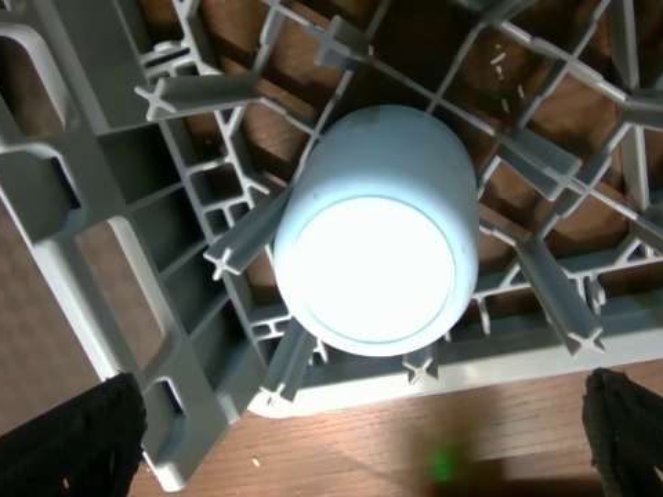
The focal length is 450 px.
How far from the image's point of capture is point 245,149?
0.22 meters

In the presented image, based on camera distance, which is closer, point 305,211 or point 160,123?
point 305,211

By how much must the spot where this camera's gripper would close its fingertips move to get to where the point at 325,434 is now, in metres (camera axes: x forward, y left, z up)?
(0.194, 0.008, -0.085)

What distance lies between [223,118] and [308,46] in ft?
0.17

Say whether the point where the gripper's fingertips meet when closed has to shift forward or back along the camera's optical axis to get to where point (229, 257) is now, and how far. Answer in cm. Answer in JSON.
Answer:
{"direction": "forward", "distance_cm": 5.0}

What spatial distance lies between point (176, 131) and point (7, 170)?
0.277 ft

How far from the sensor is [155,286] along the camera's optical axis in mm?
190

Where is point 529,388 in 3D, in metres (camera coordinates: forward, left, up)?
(0.252, -0.114, -0.081)

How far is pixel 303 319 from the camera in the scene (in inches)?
5.18

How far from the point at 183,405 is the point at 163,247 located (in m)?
0.07

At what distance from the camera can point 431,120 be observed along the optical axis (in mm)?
170

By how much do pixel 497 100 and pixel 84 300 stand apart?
18.6 cm

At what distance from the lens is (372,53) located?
0.20m

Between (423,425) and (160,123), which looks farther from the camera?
(423,425)

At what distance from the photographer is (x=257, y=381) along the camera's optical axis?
244 mm

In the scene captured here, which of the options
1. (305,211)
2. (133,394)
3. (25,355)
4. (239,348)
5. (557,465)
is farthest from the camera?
(25,355)

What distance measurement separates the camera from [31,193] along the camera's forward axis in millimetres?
149

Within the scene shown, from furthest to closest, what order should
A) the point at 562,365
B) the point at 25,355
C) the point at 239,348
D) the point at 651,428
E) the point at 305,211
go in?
the point at 25,355 > the point at 239,348 > the point at 562,365 > the point at 305,211 > the point at 651,428

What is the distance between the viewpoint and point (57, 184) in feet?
0.52

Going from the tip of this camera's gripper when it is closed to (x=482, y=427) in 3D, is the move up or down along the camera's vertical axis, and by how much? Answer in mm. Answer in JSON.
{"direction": "down", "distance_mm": 74}

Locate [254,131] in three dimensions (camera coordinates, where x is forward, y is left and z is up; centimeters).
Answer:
(22.5, 3.8, 5.8)

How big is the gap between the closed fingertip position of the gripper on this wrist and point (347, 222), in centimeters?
4.6

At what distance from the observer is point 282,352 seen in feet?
0.59

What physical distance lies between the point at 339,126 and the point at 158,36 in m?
0.11

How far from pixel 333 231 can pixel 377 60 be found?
0.12 metres

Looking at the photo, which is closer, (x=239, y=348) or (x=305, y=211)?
(x=305, y=211)

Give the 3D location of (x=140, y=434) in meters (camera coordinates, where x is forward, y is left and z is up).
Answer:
(0.100, 0.042, -0.041)
